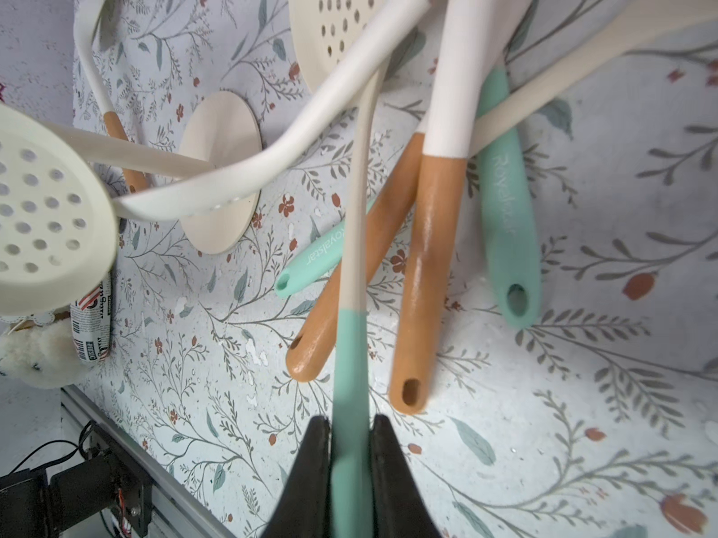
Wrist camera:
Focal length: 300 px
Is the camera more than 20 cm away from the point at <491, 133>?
no
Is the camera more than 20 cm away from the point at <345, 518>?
no
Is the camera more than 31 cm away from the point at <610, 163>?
no
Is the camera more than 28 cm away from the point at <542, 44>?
no
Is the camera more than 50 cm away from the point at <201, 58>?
no
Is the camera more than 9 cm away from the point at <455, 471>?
yes
